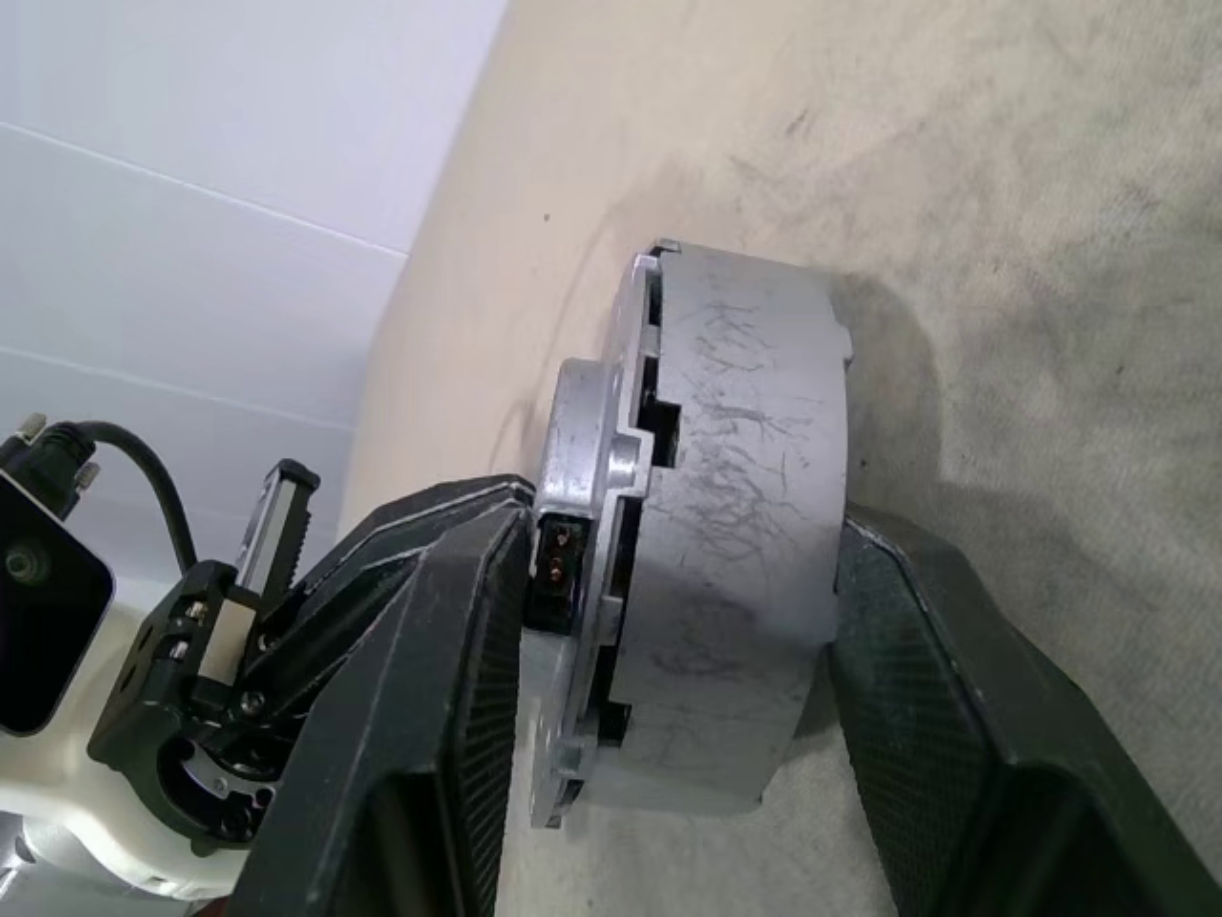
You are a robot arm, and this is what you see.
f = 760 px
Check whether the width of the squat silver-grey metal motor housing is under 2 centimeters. Nope
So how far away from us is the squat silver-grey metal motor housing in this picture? It's 9.2 centimeters away.
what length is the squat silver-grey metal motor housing It's 8.1 centimeters long.
